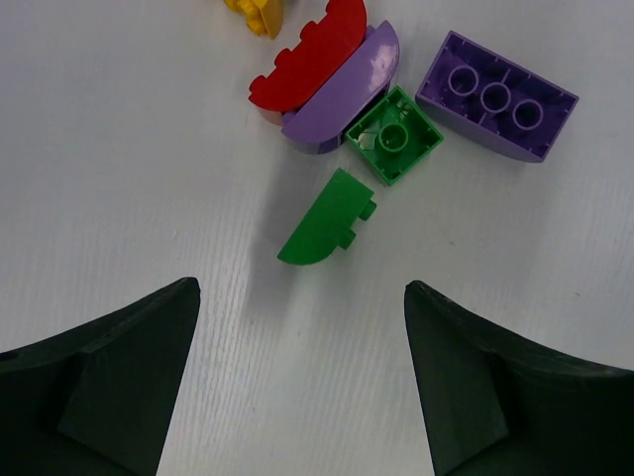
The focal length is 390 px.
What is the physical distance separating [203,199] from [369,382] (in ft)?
0.422

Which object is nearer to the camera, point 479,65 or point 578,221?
point 479,65

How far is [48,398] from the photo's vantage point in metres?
0.066

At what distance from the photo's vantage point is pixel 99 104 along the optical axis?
197 mm

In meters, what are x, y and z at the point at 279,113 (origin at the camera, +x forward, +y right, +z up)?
(0.168, -0.014, 0.057)

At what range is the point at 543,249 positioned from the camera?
0.634 feet

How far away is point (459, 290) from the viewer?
0.646 ft

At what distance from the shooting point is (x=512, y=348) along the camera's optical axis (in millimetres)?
82

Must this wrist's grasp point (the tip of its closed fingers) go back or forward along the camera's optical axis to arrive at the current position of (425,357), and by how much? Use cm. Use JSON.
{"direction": "back", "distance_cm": 3.0}

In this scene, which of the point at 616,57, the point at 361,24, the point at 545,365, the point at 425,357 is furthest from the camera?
the point at 616,57

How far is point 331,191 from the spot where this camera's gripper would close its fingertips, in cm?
4.4

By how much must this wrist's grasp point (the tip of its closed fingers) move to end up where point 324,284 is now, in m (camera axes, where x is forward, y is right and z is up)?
(0.050, 0.011, -0.004)

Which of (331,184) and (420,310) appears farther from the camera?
(331,184)

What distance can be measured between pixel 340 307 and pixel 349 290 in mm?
10

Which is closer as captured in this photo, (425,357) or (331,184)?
(425,357)

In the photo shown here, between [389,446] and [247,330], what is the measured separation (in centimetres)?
9.9

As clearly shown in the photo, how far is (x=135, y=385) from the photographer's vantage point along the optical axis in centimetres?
9.8

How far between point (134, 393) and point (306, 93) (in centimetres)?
12.8

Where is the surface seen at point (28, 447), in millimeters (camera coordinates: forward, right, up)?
(65, -48, -34)

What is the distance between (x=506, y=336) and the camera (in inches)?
3.54

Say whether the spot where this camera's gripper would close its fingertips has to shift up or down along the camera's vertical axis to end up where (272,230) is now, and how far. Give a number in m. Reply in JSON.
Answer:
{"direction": "up", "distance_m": 0.024}

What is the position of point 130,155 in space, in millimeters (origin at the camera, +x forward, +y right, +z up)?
(199, -94, 46)

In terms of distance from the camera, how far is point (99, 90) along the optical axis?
196mm

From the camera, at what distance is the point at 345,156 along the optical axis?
0.635ft

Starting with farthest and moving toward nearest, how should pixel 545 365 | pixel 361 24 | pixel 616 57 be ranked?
1. pixel 616 57
2. pixel 361 24
3. pixel 545 365

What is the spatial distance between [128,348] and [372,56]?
14.1cm

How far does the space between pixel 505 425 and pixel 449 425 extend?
32mm
